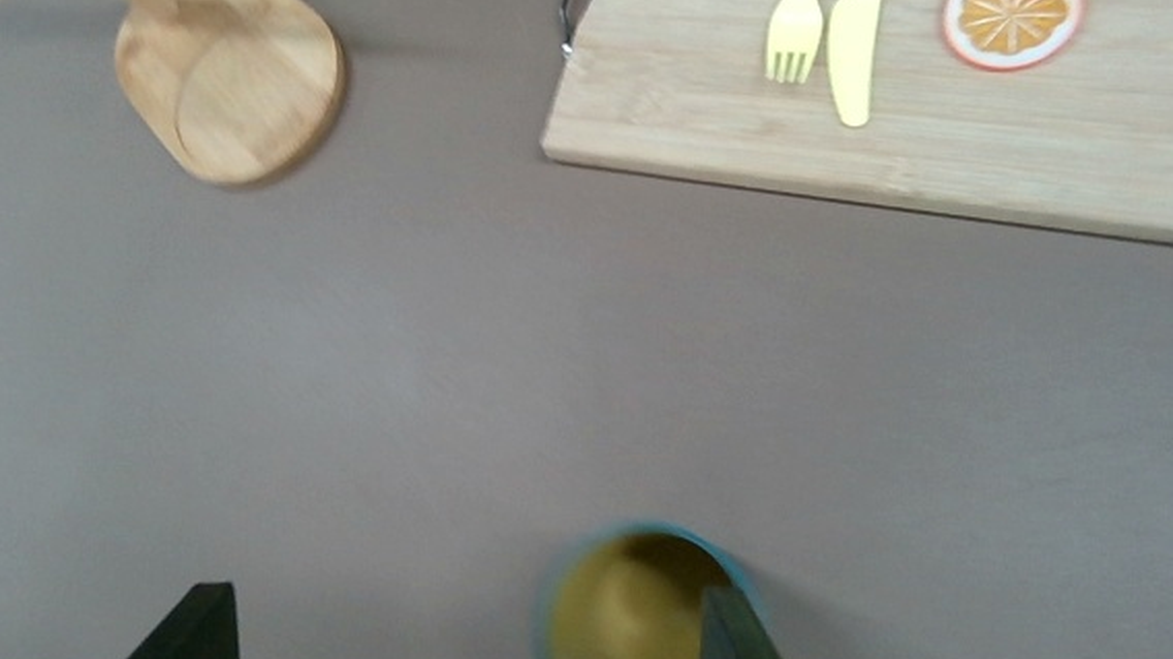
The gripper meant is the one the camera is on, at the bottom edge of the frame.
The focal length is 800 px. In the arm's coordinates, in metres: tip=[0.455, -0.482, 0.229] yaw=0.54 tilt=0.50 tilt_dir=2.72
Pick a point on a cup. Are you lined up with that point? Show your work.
Cup: pixel (620, 602)
Spot straight below the gripper: (644, 607)
Offset right in the image ≈ -0.011 m
Offset up in the image ≈ 0.002 m
Image right, in the arm's axes = (cos(yaw), sin(yaw)) = (cos(0.54), sin(0.54)) = (0.858, 0.514)
Image up, in the arm's axes = (-sin(yaw), cos(yaw)) = (-0.514, 0.858)
Move = offset right * image right + offset up * image up = -0.011 * (0.858, 0.514) + 0.002 * (-0.514, 0.858) = (-0.010, -0.004) m
Target = tip + move = (0.455, -0.482) + (-0.010, -0.004) = (0.445, -0.486) m
Length of the move = sqrt((-0.010)^2 + (-0.004)^2) = 0.011 m
Lined up (within 0.02 m)? 0.011 < 0.02, so yes
